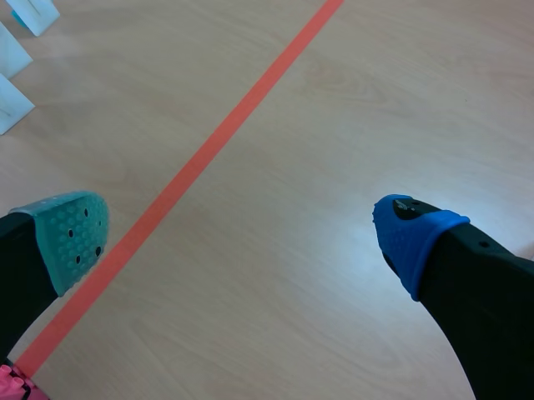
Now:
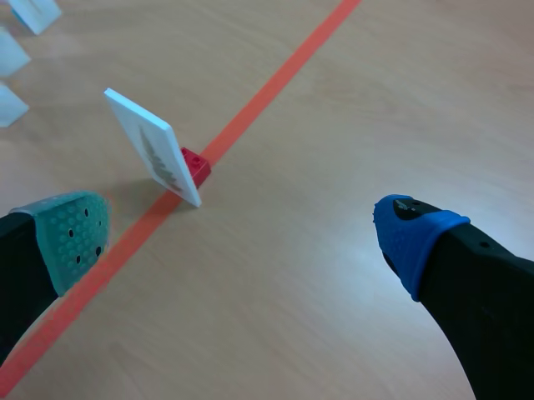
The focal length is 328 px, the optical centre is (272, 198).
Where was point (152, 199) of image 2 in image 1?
[158, 189]
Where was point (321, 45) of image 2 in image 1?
[312, 40]
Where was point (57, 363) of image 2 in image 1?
[77, 342]
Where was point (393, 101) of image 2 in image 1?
[381, 91]
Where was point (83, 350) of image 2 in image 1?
[100, 329]
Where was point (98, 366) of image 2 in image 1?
[115, 343]
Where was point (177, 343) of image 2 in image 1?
[189, 320]
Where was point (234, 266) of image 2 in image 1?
[239, 247]
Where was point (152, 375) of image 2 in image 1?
[167, 349]
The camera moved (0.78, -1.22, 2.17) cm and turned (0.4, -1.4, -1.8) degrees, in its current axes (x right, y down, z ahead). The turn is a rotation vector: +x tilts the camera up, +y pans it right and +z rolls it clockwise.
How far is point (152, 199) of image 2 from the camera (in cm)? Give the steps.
Match in image 1: (158, 189)
Lens distortion: small
With the camera's turn undone = (158, 189) rotated by (-0.4, 1.4, 1.8) degrees = (167, 188)
Parallax in x = 167 − 152 = 15 px
Pixels from centre = 167 − 272 = -105 px
Depth = (focal length × move right − pixels from centre × move ahead) ÷ parallax = (328 × 0.78 − (-105) × 2.17) ÷ 15 = (255.84 − (-227.85)) ÷ 15 = 483.69 ÷ 15 = 32.2 cm
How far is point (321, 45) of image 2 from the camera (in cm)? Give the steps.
Match in image 1: (312, 40)
Lens distortion: small
With the camera's turn undone = (312, 40) rotated by (-0.4, 1.4, 1.8) degrees = (325, 44)
Parallax in x = 325 − 321 = 4 px, too small to triangulate
Estimated depth ≈ 38.8 cm
